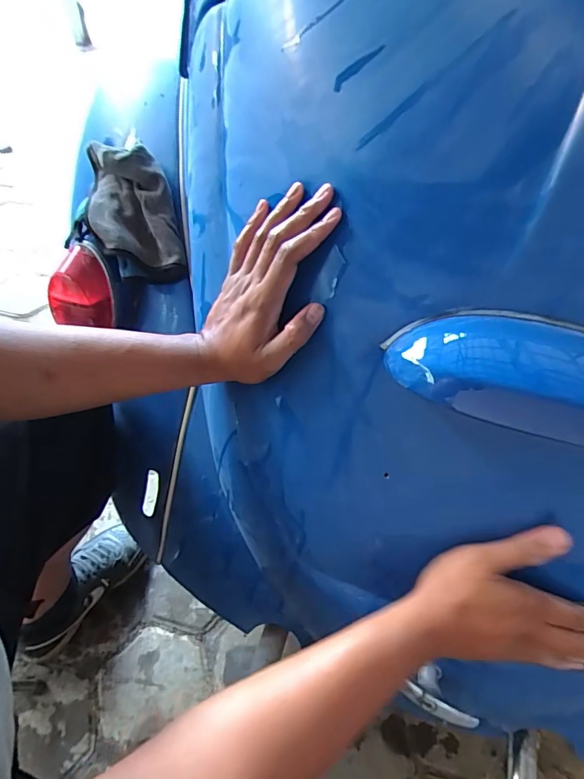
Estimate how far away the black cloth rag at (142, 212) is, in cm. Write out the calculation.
Opposite edges: (113, 146), (147, 282)
Actual size ≈ 18.9 cm
Apparent size = √((147 − 113)² + (282 − 146)²) = 140 px
Focal length ≈ 460 px
Depth = focal length × actual size ÷ apparent size = 460 × 18.9 ÷ 140 = 62.1 cm
